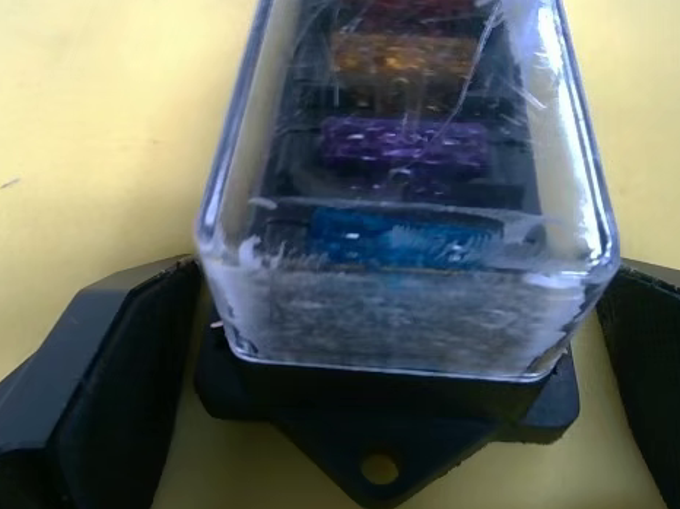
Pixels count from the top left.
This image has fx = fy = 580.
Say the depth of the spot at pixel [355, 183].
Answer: Looks like 0.070 m.
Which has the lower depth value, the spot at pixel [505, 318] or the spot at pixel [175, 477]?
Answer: The spot at pixel [505, 318] is nearer.
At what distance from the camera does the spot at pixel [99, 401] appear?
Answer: Close to 0.064 m.
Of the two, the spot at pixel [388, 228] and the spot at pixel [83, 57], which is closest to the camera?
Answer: The spot at pixel [388, 228] sits closer.
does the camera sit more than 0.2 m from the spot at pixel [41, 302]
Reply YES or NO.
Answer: NO
